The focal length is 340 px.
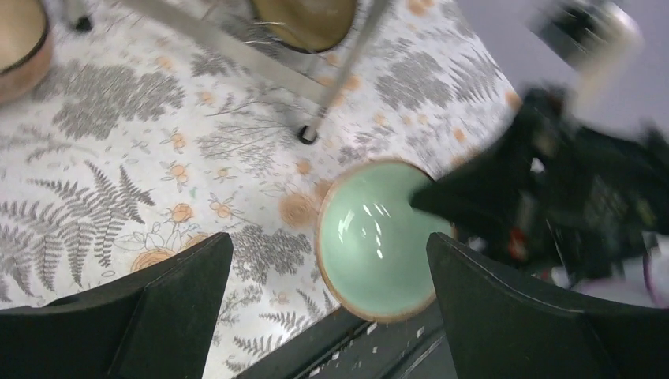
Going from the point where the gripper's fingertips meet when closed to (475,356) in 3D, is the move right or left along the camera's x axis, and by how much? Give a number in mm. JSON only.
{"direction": "right", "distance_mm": 43}

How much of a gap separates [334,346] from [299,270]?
0.270 ft

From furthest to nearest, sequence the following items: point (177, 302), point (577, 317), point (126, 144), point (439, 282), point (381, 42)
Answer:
point (381, 42)
point (126, 144)
point (439, 282)
point (177, 302)
point (577, 317)

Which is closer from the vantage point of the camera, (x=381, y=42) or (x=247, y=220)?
(x=247, y=220)

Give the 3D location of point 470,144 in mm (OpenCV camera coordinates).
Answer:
(205, -73, 515)

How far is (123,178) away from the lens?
314mm

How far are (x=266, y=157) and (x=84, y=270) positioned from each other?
0.639ft

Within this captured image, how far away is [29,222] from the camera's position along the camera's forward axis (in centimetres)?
27.5

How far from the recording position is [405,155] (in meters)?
0.457

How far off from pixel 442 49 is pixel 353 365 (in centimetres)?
50.6

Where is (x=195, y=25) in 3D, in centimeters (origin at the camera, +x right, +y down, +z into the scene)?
(-13.5, -16.1, 32.3)

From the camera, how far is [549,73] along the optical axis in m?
0.607

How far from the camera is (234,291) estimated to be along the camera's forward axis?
0.316 metres

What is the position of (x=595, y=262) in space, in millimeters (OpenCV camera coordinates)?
(262, 70, 339)

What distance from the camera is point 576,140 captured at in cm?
18.9

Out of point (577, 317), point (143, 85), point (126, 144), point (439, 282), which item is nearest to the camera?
point (577, 317)

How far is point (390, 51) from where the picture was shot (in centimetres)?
52.1

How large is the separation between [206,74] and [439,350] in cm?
40.5

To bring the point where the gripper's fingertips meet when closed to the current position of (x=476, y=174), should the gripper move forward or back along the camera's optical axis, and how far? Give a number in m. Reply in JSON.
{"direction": "forward", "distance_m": 0.085}

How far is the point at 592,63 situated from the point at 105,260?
0.366m

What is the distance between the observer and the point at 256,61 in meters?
0.341

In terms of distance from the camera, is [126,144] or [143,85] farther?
[143,85]

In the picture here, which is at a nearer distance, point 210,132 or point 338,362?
point 338,362

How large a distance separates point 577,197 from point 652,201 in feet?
0.105

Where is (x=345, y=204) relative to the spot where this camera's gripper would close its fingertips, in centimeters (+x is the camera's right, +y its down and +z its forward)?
(0.9, -1.0, 11.9)

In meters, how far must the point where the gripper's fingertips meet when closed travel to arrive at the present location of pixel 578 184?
0.148

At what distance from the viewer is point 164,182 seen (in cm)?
32.7
